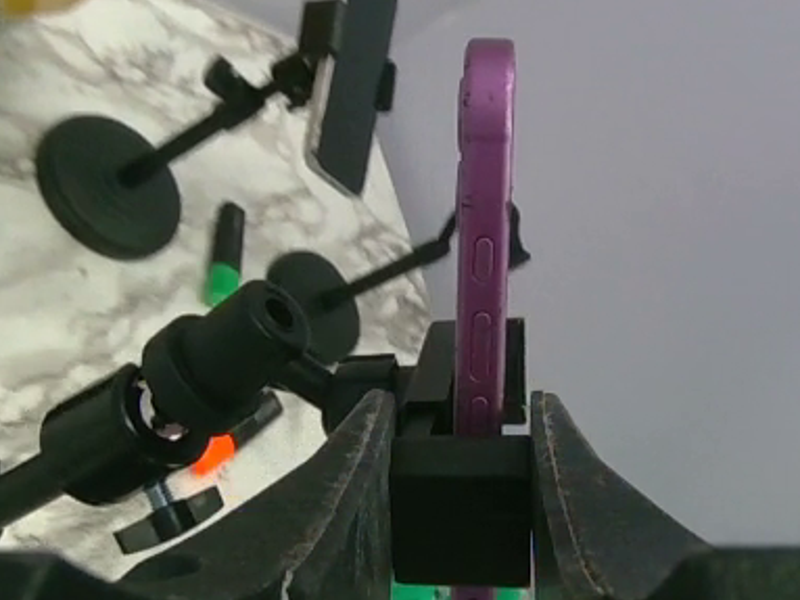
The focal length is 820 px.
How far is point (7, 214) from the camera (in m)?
0.52
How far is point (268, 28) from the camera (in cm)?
87.1
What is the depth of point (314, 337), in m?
0.72
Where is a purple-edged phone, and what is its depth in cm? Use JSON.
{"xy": [489, 59], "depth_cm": 12.4}
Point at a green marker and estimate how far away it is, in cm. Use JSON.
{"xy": [230, 231], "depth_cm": 67.7}
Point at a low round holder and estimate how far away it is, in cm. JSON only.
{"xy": [124, 222], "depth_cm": 57.6}
